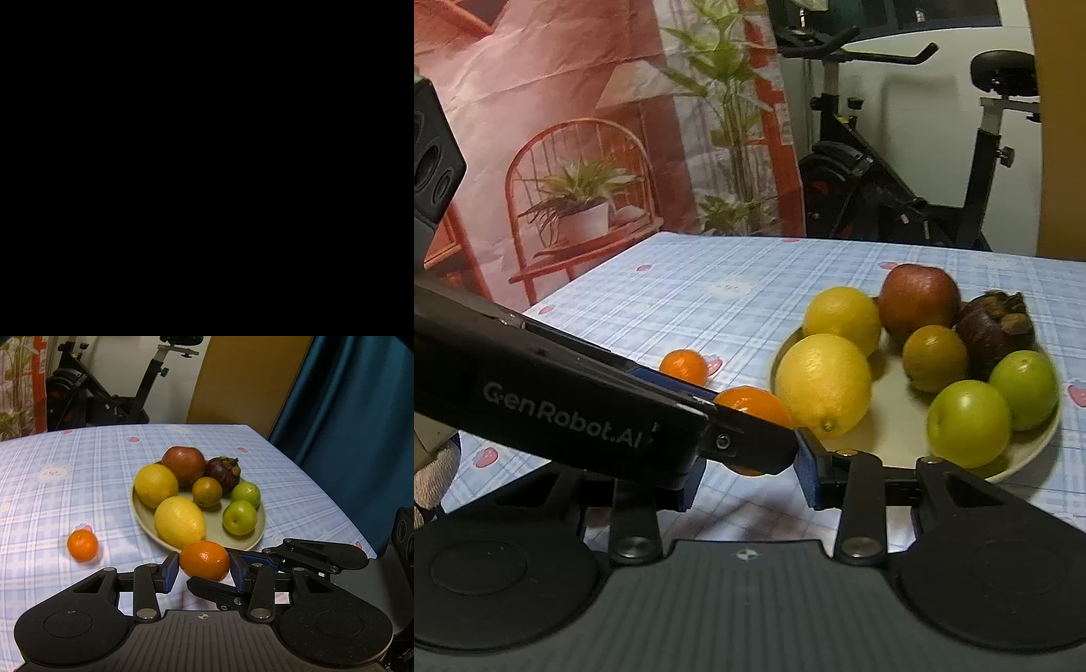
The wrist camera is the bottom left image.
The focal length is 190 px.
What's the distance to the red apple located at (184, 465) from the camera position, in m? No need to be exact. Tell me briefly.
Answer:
Close to 0.26 m.
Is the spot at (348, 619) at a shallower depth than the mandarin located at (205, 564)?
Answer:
Yes.
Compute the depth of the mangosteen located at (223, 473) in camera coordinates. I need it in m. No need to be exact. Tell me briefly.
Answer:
Close to 0.28 m.
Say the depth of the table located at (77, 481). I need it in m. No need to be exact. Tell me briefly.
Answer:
Roughly 0.26 m from the viewpoint.
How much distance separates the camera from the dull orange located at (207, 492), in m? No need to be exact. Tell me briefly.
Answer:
Depth: 0.26 m.
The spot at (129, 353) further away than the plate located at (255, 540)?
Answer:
Yes.
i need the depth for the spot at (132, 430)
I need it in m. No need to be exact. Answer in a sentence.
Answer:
It's roughly 0.41 m from the lens.
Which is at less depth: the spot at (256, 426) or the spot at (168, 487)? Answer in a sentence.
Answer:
I'd say the spot at (168, 487).
